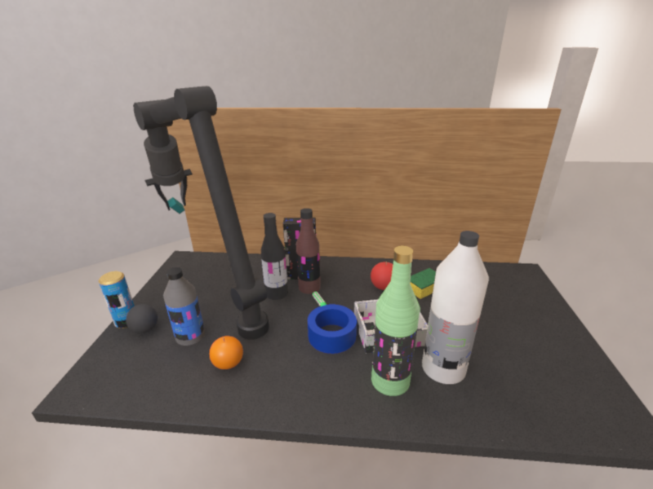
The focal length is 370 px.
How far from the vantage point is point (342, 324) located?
2.898ft

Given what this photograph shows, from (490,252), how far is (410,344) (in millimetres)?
753

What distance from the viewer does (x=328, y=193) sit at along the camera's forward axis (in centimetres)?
122.3

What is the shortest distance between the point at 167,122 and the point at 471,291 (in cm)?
69.2

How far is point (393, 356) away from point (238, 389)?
31.0 centimetres

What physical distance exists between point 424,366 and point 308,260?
375mm

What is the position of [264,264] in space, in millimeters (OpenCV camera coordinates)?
(-154, 50, 936)

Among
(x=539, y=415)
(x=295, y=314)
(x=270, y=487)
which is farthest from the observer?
(x=270, y=487)

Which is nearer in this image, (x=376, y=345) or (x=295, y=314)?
(x=376, y=345)

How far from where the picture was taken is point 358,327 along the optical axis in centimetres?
86.8

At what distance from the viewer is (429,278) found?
997 mm

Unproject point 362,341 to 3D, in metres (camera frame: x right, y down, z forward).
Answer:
(0.080, 0.219, 0.845)

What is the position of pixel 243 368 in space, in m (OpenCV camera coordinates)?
(-0.173, 0.260, 0.780)

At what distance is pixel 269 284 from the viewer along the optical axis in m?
0.961

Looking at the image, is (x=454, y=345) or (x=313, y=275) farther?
(x=313, y=275)

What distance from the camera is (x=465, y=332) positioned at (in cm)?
67.5

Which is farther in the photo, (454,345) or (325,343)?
(325,343)

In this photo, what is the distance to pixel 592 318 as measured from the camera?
7.337ft

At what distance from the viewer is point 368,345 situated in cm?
80.4

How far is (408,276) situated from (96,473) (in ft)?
5.246

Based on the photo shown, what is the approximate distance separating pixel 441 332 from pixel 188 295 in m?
0.517

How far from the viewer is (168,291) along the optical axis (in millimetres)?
784

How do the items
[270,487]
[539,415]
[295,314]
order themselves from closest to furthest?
[539,415], [295,314], [270,487]
